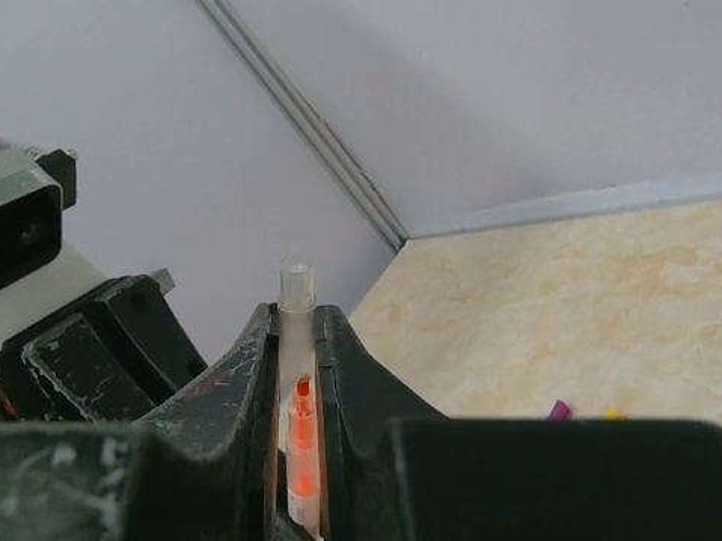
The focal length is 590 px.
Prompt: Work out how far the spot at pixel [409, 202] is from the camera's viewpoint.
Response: 98.4 centimeters.

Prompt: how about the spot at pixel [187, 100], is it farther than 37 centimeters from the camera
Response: Yes.

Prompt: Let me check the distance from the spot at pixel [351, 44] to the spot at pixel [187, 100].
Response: 25.3 centimeters.

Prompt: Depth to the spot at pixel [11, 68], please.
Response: 70.5 centimeters.

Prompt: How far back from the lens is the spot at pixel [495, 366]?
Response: 62.2 centimeters.

